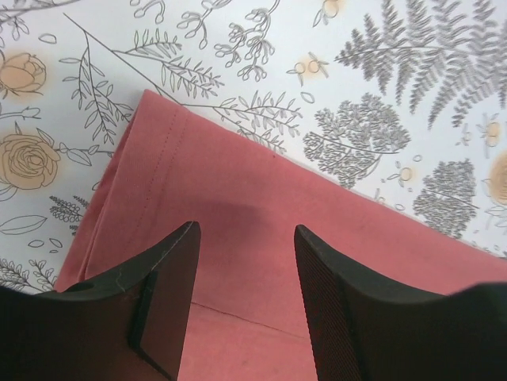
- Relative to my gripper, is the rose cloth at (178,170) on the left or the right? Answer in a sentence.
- Relative to the gripper, the rose cloth at (178,170) is on the left.
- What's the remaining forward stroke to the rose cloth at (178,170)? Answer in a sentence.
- The fingertips would draw level with the rose cloth at (178,170) after a forward move of 2.8 cm.
